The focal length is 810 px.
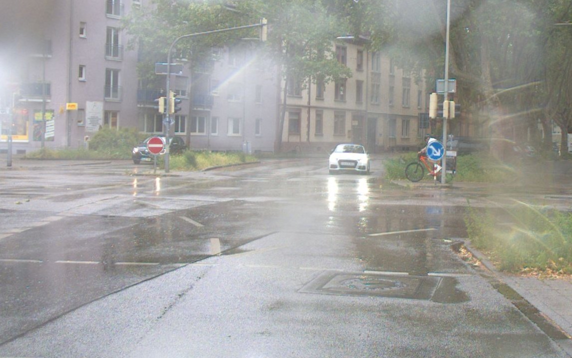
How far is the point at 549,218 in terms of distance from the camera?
11.4 metres

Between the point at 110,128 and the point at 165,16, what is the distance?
800cm

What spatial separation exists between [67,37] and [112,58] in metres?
4.04

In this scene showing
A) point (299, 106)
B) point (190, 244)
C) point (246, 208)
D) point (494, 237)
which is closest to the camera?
point (494, 237)

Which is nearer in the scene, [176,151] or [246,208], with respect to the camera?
[246,208]

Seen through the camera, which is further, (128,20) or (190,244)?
(128,20)

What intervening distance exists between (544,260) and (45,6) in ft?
161

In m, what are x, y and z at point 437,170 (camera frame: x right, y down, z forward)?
(5.18, -0.26, 27.46)

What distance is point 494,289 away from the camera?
8.21 meters

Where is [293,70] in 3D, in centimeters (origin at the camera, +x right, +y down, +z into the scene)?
(59, -821, 6404)

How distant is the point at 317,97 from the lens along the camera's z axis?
7812cm

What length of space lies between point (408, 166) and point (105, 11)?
31.1m

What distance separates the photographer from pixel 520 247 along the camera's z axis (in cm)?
961

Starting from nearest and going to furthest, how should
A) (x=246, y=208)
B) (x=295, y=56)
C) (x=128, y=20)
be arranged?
(x=246, y=208)
(x=128, y=20)
(x=295, y=56)

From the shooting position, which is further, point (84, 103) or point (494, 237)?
point (84, 103)

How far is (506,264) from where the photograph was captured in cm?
927

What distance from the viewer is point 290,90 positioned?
68.0 metres

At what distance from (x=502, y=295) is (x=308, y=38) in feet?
184

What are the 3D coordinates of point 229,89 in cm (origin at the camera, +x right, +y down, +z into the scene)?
(-471, -712, 6733)

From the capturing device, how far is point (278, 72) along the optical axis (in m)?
63.8

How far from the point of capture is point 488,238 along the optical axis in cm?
1110

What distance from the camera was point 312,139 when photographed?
7789cm

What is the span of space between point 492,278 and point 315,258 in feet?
7.26
